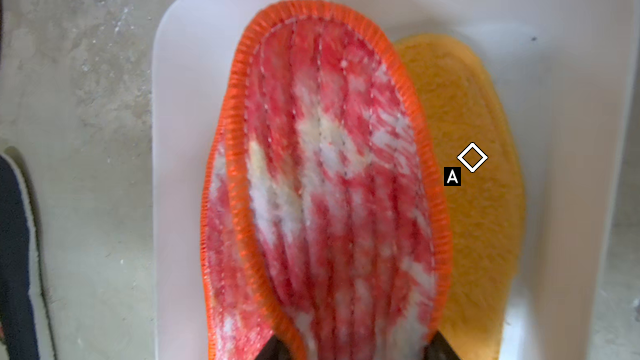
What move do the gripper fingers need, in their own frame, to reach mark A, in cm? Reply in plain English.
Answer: Your fingertips get to mark A if you move the hand 4.8 cm to the right, 4.8 cm up and 4.6 cm forward.
